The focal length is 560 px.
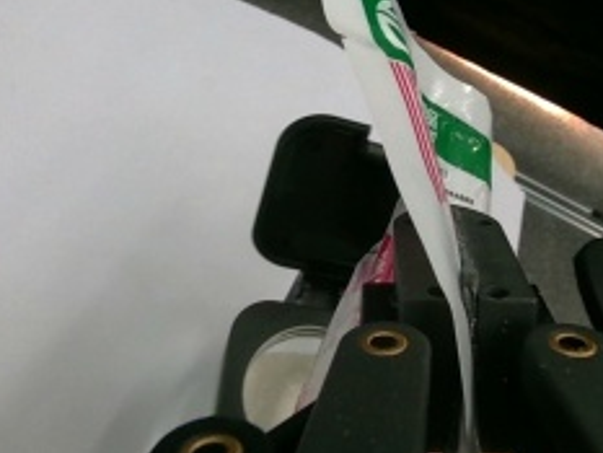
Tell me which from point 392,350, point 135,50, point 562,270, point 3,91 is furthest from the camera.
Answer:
point 562,270

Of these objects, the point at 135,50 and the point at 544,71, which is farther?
the point at 544,71

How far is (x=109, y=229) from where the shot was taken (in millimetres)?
339

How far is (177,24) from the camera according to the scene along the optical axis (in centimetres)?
44.4

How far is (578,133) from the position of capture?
1565mm

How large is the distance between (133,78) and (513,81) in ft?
3.851

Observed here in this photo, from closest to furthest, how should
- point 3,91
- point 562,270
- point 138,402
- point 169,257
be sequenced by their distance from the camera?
point 138,402, point 169,257, point 3,91, point 562,270

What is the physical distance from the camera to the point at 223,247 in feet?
1.144

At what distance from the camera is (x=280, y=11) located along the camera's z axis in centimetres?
146.5

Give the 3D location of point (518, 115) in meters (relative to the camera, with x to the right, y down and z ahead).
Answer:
(0.624, -0.320, 1.533)

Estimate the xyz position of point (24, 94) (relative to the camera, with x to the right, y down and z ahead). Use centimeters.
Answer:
(-16.9, -8.2, 37.8)

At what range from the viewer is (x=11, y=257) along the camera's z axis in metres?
0.318

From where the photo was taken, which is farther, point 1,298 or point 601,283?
point 601,283

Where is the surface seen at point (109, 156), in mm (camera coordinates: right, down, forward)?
(-115, -43, 366)

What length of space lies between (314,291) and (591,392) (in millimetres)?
194

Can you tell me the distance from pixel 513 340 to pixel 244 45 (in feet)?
1.349

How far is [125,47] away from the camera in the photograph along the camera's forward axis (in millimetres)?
418

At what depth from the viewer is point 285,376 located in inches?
9.04

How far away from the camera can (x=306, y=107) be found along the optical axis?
0.429 metres

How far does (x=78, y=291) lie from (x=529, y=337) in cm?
28.5

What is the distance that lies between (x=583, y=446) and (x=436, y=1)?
1389 millimetres

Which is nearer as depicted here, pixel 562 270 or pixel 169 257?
pixel 169 257

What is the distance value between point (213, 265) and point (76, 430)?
108mm
